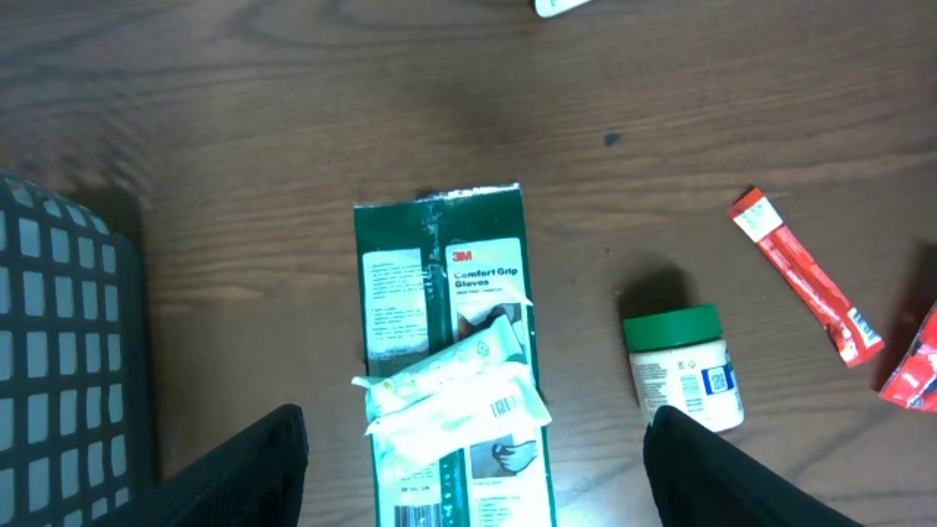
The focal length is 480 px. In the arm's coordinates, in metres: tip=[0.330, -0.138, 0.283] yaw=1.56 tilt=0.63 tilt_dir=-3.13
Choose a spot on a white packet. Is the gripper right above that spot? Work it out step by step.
White packet: pixel (483, 407)
Where the gripper would land: (475, 371)
Gap right in the picture ≈ 0.006 m
Gap up in the picture ≈ -0.026 m
Picture right, in the arm's axes = (cos(yaw), sin(yaw)) = (cos(1.56), sin(1.56)) = (0.011, 1.000)
Picture up, in the arm's axes = (-sin(yaw), cos(yaw)) = (-1.000, 0.011)
Move = gap right × picture right + gap up × picture up = 0.006 × (0.011, 1.000) + (-0.026) × (-1.000, 0.011) = (0.026, 0.006) m
New position = tip + move = (0.330, -0.138) + (0.026, 0.006) = (0.356, -0.132) m
Distance to move = √(0.026² + 0.006²) = 0.027 m
Lined up (within 0.02 m)? 0.027 ≥ 0.02, so no
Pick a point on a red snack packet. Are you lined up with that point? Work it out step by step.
Red snack packet: pixel (857, 341)
Where the gripper would land: (475, 371)
Gap right in the picture ≈ 0.297 m
Gap up in the picture ≈ 0.023 m
Picture right, in the arm's axes = (cos(yaw), sin(yaw)) = (cos(1.56), sin(1.56)) = (0.011, 1.000)
Picture up, in the arm's axes = (-sin(yaw), cos(yaw)) = (-1.000, 0.011)
Move = gap right × picture right + gap up × picture up = 0.297 × (0.011, 1.000) + 0.023 × (-1.000, 0.011) = (-0.020, 0.297) m
New position = tip + move = (0.330, -0.138) + (-0.020, 0.297) = (0.310, 0.159) m
Distance to move = √((-0.020)² + 0.297²) = 0.298 m
Lined up (within 0.02 m)? 0.298 ≥ 0.02, so no
